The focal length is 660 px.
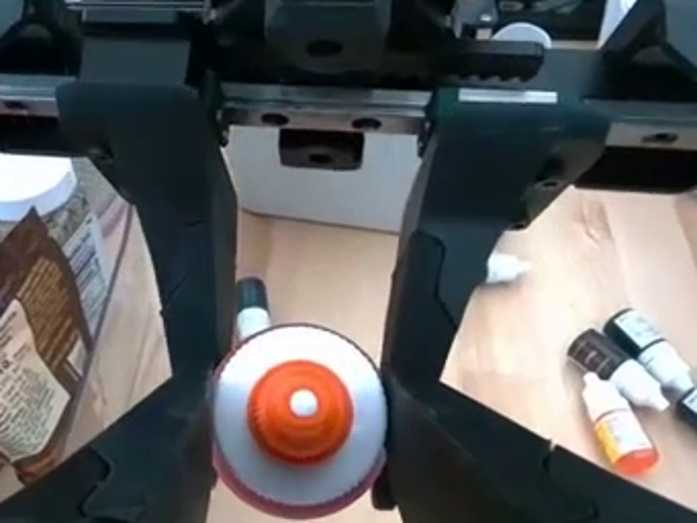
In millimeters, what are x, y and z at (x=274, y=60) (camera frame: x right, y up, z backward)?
(-15, 40, -133)

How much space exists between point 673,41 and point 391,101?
48 mm

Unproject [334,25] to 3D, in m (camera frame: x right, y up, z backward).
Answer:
(-0.003, 0.039, -0.111)

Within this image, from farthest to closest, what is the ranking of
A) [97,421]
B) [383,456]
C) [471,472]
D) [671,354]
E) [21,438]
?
1. [671,354]
2. [97,421]
3. [21,438]
4. [383,456]
5. [471,472]

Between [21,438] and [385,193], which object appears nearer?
[21,438]

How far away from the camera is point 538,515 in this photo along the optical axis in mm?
63

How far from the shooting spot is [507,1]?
62.2 cm

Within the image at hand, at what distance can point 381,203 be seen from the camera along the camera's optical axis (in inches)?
15.89

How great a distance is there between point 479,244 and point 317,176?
0.275m

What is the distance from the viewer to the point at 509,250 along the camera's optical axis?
0.420 metres

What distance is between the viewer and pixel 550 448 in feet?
0.255

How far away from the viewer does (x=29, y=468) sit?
251mm

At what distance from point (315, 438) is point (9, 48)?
0.299 feet

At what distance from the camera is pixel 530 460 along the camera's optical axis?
74 millimetres

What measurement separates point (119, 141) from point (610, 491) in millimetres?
96

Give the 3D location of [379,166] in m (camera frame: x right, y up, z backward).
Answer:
(0.015, 0.053, -0.380)

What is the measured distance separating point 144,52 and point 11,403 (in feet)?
0.562

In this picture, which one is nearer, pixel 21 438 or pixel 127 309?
pixel 21 438

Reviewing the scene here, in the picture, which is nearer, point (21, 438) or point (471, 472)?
point (471, 472)

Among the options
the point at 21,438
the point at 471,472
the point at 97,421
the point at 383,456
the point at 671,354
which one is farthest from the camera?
the point at 671,354

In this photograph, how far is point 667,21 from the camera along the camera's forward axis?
0.117m

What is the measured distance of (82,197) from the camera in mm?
304

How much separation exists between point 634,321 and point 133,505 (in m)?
0.338
